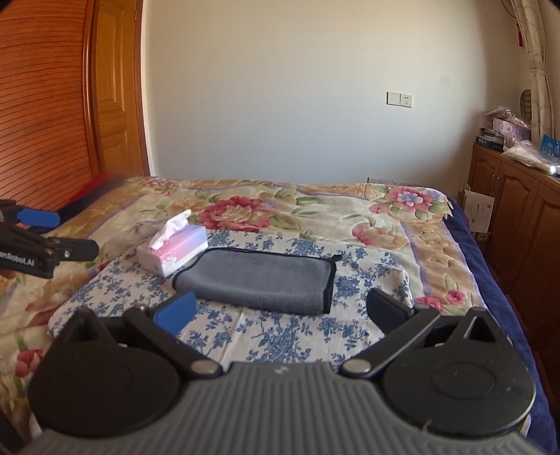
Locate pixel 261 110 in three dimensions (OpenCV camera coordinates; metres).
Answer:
(-0.139, -0.808, 1.623)

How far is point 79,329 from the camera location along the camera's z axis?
0.065 metres

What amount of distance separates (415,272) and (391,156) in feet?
4.128

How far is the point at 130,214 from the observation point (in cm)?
81.7

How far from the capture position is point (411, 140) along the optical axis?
148.5cm

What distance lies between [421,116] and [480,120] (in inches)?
18.14

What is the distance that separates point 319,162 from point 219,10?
4.448 ft

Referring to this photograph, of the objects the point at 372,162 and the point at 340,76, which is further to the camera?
the point at 372,162

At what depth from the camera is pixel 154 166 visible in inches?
78.90

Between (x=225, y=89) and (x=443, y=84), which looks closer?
(x=443, y=84)

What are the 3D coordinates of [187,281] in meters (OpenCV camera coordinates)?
(-0.175, 0.097, 0.454)

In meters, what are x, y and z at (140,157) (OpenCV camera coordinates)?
(-1.157, -0.590, 1.836)

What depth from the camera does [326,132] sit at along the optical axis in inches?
63.25

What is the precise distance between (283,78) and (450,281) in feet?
5.040

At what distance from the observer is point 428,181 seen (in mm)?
1568

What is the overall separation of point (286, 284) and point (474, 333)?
42.2cm

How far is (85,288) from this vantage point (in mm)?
445

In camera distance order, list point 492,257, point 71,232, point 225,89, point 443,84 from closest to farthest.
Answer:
point 71,232 < point 492,257 < point 443,84 < point 225,89

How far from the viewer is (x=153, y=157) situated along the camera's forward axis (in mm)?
1970

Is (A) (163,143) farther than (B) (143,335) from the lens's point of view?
Yes

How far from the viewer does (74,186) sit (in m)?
0.831

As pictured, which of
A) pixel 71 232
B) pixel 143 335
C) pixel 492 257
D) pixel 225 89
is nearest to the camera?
pixel 143 335

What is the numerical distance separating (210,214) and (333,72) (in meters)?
1.233
